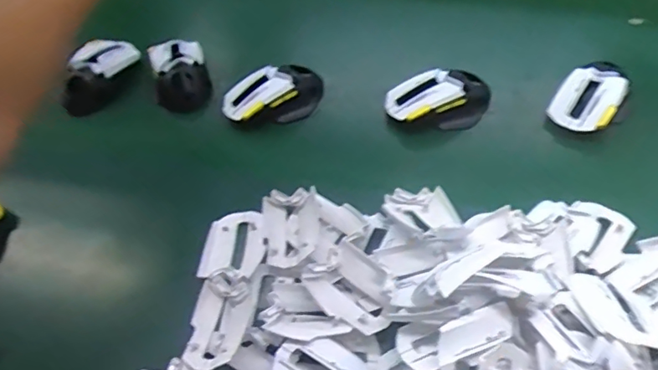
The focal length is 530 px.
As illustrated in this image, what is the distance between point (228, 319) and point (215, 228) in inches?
3.66

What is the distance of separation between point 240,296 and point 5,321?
0.845 ft

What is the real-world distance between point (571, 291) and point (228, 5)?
644 mm

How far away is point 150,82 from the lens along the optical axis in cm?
62.6

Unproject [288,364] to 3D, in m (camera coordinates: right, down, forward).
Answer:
(-0.033, 0.144, 0.429)

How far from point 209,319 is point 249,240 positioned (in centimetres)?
8.2

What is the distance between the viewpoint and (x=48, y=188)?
590 mm

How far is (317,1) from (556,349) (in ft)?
2.17

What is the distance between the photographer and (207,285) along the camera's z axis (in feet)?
1.58

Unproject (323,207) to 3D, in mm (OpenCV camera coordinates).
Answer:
(-5, 21, 507)

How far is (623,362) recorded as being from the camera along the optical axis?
1.256 ft

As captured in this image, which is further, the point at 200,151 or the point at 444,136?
the point at 200,151

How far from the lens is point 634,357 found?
15.33 inches

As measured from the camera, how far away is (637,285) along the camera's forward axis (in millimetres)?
443

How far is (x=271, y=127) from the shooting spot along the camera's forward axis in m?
0.62

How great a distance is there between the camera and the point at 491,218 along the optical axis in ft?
1.58

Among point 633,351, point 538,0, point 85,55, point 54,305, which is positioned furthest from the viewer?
point 538,0

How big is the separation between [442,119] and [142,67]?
35.4 centimetres

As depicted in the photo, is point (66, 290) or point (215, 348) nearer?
point (215, 348)

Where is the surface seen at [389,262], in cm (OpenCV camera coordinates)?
(5.3, 6.7, 46.3)

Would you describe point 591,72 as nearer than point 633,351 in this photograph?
No

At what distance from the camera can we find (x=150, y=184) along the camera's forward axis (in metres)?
0.68

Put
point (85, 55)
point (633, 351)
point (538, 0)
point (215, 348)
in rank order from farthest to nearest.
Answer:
point (538, 0) > point (85, 55) > point (215, 348) > point (633, 351)
